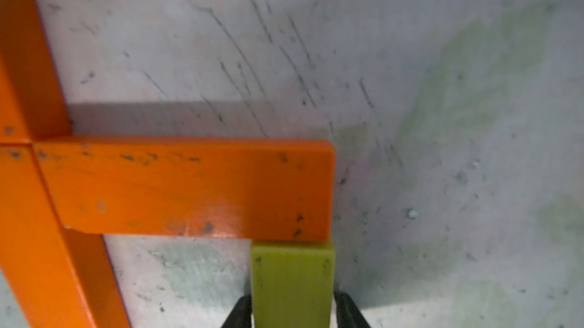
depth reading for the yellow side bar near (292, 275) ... 3 in
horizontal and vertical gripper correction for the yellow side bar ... right 0 in, up 1 in
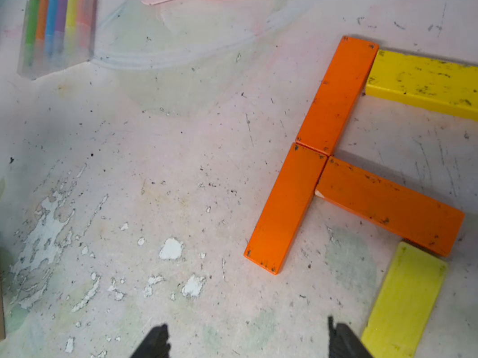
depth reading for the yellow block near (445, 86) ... 8 in
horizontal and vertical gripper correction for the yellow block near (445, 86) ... right 5 in, up 2 in
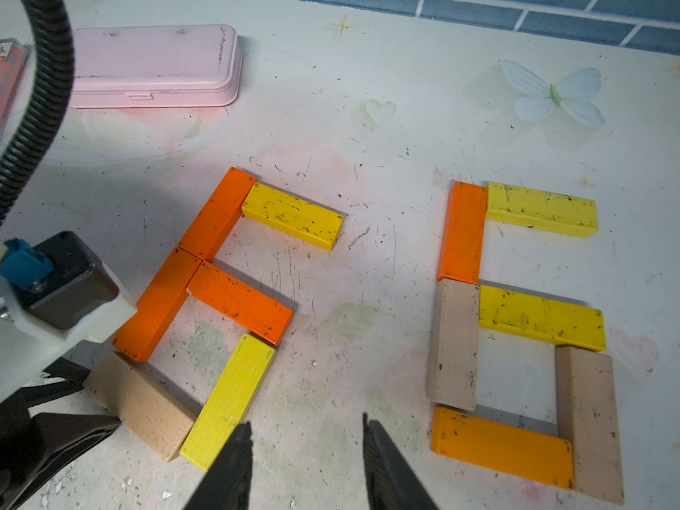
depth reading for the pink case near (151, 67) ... 12 in
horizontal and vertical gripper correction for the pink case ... left 6 in, up 5 in
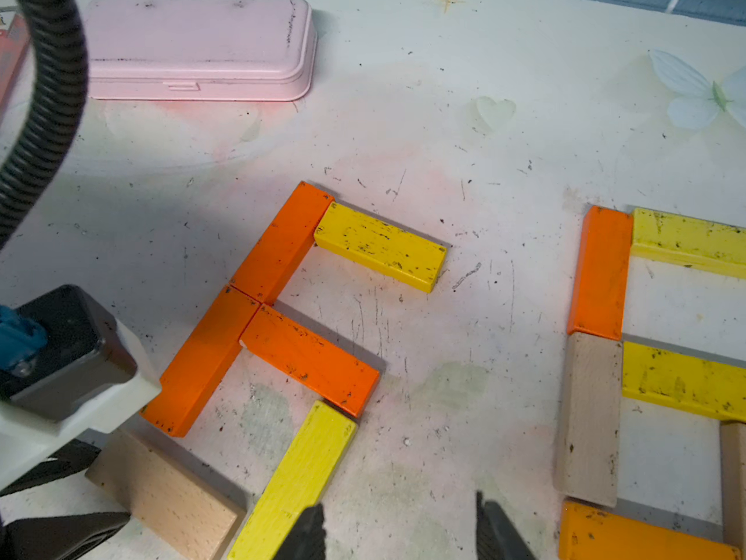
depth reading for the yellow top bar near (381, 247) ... 11 in
